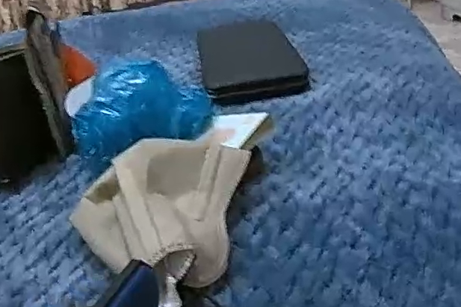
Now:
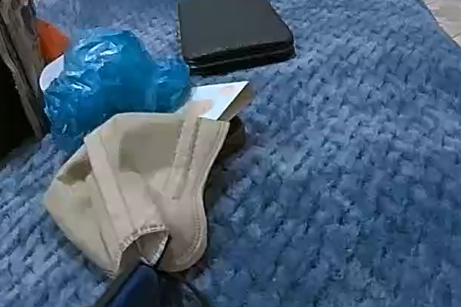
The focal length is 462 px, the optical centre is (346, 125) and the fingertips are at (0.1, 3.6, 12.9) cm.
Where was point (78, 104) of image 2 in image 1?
[105, 128]
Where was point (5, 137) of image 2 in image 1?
[30, 155]
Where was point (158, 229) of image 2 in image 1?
[184, 247]
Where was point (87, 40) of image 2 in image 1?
[115, 68]
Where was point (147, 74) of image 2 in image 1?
[172, 103]
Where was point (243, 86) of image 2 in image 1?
[263, 117]
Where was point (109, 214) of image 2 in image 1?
[138, 233]
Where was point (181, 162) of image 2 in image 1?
[205, 186]
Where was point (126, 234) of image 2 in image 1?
[155, 252]
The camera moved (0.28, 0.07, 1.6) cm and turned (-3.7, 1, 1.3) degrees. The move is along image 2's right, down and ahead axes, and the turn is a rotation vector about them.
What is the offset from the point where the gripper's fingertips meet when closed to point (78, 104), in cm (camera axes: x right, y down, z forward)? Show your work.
Match in image 1: (105, 128)
Lens distortion: too large to triangulate
Depth ≈ 20.0 cm
Right of the camera ≈ -13.2 cm
Down from the camera ≈ -1.0 cm
Offset = (right, down, depth) − fingertips = (-13.2, -1.0, 20.0) − (0.1, 3.6, 12.9) = (-13.3, -4.6, 7.1) cm
Would the fingertips close on that exact spot? no
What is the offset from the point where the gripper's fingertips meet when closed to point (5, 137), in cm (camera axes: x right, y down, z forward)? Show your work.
Match in image 1: (30, 155)
Lens distortion: too large to triangulate
Depth ≈ 22.2 cm
Right of the camera ≈ -20.5 cm
Down from the camera ≈ 0.7 cm
Offset = (right, down, depth) − fingertips = (-20.5, 0.7, 22.2) − (0.1, 3.6, 12.9) = (-20.6, -2.9, 9.3) cm
Would the fingertips close on that exact spot? no
